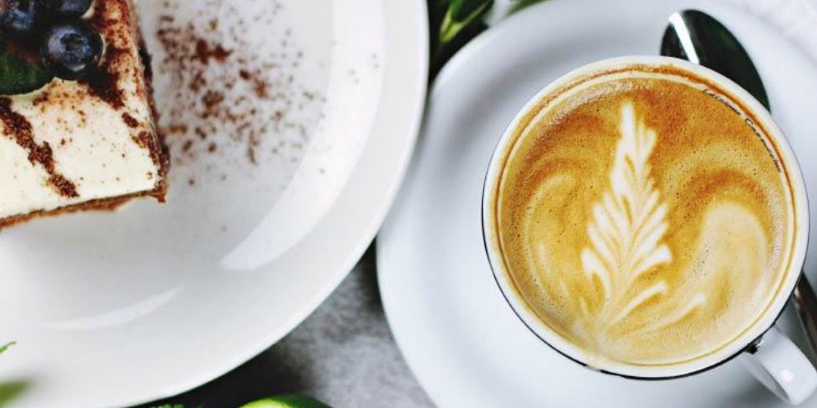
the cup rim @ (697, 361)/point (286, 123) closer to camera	the cup rim @ (697, 361)
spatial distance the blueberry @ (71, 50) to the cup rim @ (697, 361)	0.190 m
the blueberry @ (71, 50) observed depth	0.430 m
